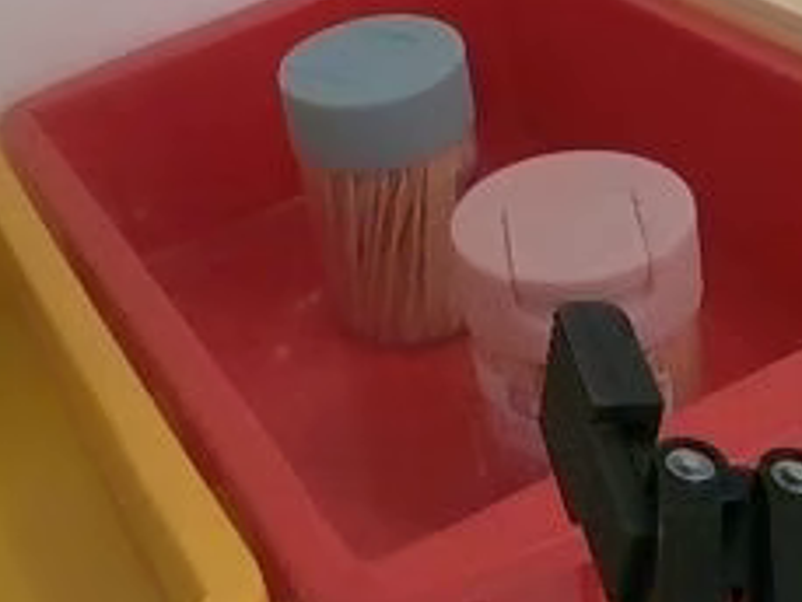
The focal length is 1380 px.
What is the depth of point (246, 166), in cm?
45.9
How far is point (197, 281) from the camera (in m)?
0.442
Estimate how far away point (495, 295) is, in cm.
28.3
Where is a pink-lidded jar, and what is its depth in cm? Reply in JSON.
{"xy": [565, 225], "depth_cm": 28.7}
